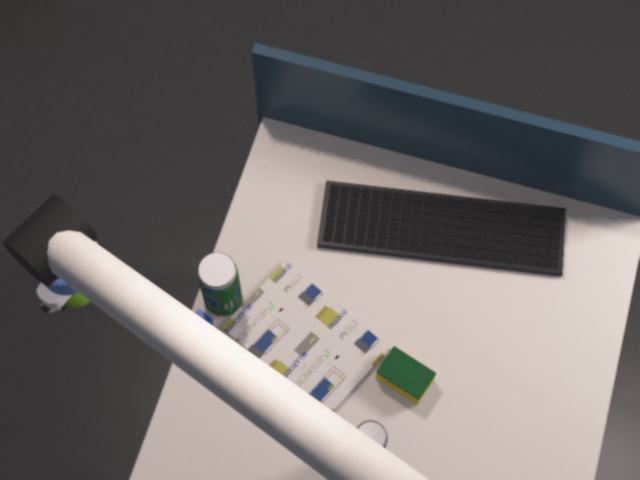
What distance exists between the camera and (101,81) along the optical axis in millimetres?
3157

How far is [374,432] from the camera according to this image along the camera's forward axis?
5.545 feet

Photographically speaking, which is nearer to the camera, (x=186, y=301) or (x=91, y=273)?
(x=91, y=273)

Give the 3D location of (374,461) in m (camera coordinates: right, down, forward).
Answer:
(0.053, 0.213, 1.062)

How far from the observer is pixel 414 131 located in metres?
1.949

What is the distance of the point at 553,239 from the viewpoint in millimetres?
1948

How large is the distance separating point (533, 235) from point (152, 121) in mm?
1470

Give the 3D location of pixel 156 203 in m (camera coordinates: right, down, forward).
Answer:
(-0.446, -0.099, 3.003)

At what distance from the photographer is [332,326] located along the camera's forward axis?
1.890 meters

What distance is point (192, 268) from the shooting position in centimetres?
292.6

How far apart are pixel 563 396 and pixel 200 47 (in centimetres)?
175.5

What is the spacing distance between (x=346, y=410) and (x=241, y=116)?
4.742 ft

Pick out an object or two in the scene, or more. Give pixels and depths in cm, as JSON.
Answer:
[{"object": "book", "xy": [306, 336], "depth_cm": 188.3}, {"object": "jar", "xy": [220, 284], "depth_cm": 178.3}]

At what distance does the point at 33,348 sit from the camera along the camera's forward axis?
2.836 meters

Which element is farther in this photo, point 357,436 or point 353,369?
point 353,369

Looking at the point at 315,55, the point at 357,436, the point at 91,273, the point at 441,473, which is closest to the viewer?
the point at 357,436

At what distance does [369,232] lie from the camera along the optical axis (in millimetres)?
1953

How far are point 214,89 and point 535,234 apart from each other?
144.0 cm
